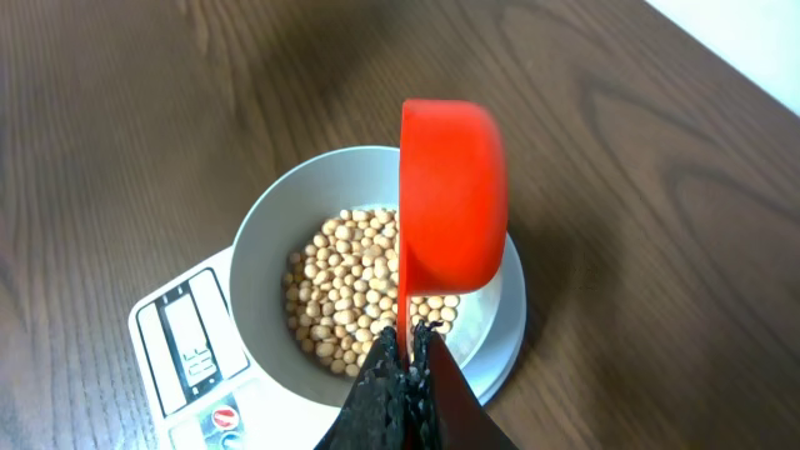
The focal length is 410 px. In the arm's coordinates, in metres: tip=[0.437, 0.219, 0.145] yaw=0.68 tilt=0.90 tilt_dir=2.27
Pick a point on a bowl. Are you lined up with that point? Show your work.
Bowl: pixel (345, 180)
Spot straight below the gripper: (401, 406)
Offset right in the image ≈ -0.029 m
Offset up in the image ≈ 0.104 m
Image right, in the arm's axes = (cos(yaw), sin(yaw)) = (cos(0.68), sin(0.68)) = (0.778, 0.629)
Image up, in the arm's axes = (-sin(yaw), cos(yaw)) = (-0.629, 0.778)
Move = offset right * image right + offset up * image up = -0.029 * (0.778, 0.629) + 0.104 * (-0.629, 0.778) = (-0.088, 0.063) m
Goal = tip + move = (0.437, 0.219) + (-0.088, 0.063) = (0.349, 0.282) m
Length of the move = sqrt((-0.088)^2 + 0.063^2) = 0.108 m
Lined up (within 0.02 m)? 0.108 >= 0.02, so no
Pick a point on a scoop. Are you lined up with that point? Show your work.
Scoop: pixel (454, 191)
Spot straight below the gripper: (401, 406)
Offset right in the image ≈ 0.015 m
Offset up in the image ≈ 0.043 m
Image right, in the arm's axes = (cos(yaw), sin(yaw)) = (cos(0.68), sin(0.68)) = (0.778, 0.629)
Image up, in the arm's axes = (-sin(yaw), cos(yaw)) = (-0.629, 0.778)
Move = offset right * image right + offset up * image up = 0.015 * (0.778, 0.629) + 0.043 * (-0.629, 0.778) = (-0.015, 0.043) m
Goal = tip + move = (0.437, 0.219) + (-0.015, 0.043) = (0.422, 0.262) m
Length of the move = sqrt((-0.015)^2 + 0.043^2) = 0.046 m
Lined up (within 0.02 m)? 0.046 >= 0.02, so no
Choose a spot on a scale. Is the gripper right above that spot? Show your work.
Scale: pixel (220, 406)
Spot straight below the gripper: (401, 406)
Offset right in the image ≈ -0.097 m
Offset up in the image ≈ -0.002 m
Image right, in the arm's axes = (cos(yaw), sin(yaw)) = (cos(0.68), sin(0.68)) = (0.778, 0.629)
Image up, in the arm's axes = (-sin(yaw), cos(yaw)) = (-0.629, 0.778)
Move = offset right * image right + offset up * image up = -0.097 * (0.778, 0.629) + (-0.002) * (-0.629, 0.778) = (-0.074, -0.063) m
Goal = tip + move = (0.437, 0.219) + (-0.074, -0.063) = (0.363, 0.156) m
Length of the move = sqrt((-0.074)^2 + (-0.063)^2) = 0.097 m
Lined up (within 0.02 m)? 0.097 >= 0.02, so no
